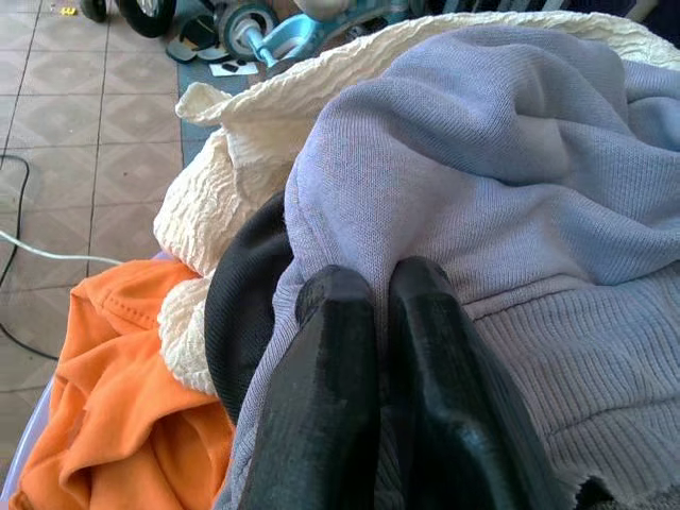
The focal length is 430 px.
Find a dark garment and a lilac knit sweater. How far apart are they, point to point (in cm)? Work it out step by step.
Dark garment: at (239, 309), depth ≈ 10.7 cm
Lilac knit sweater: at (500, 138), depth ≈ 11.1 cm
Offset in the image plane ≈ 7.9 cm
Depth offset = 11.1 - 10.7 = 0.4 cm
Distance = √(offset in the image plane² + depth offset²) = √(7.9² + 0.4²) = 7.9 cm
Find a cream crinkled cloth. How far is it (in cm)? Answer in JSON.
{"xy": [271, 116], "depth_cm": 13.8}
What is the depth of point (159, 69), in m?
1.160
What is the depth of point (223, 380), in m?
0.108
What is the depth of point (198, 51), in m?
1.194
